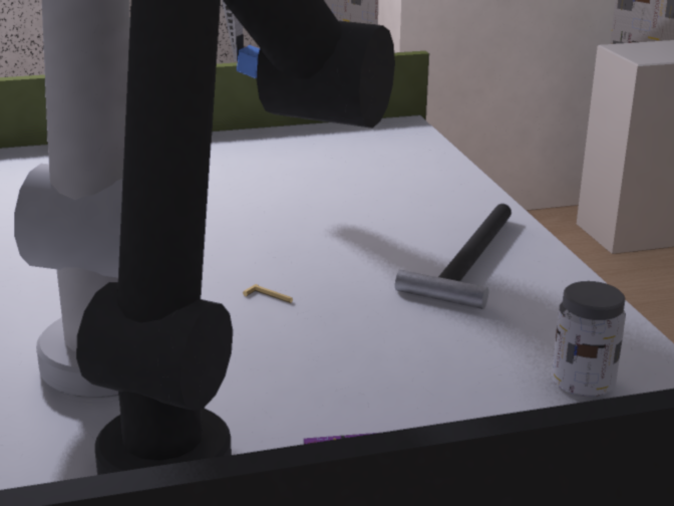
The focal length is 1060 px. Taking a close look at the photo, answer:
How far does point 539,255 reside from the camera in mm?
1396

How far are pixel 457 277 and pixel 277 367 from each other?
281 millimetres

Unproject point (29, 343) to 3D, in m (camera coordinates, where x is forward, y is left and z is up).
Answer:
(1.173, 0.342, -0.101)

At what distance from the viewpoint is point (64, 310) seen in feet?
3.543

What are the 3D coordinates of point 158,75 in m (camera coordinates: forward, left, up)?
(0.827, 0.140, 0.139)

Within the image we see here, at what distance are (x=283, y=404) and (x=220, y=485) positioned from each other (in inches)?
18.53

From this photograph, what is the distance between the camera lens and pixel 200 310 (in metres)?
0.877

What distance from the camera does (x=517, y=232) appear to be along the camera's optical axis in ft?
4.796

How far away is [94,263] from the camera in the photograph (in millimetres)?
1026

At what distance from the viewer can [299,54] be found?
924 millimetres

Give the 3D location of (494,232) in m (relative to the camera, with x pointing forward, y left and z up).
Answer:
(1.422, -0.212, 0.028)

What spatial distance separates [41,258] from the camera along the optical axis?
1040mm

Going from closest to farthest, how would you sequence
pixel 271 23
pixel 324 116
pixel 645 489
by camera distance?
1. pixel 645 489
2. pixel 271 23
3. pixel 324 116

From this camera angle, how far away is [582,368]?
3.515 ft

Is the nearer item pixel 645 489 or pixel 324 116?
pixel 645 489

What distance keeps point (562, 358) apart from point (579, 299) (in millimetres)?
68

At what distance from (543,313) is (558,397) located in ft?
0.588

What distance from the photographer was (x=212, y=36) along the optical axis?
839 millimetres

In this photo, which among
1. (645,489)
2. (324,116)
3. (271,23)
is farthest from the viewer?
(324,116)

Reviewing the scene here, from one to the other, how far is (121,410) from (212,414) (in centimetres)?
9.7

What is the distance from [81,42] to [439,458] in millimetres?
547

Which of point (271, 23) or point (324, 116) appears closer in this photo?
point (271, 23)
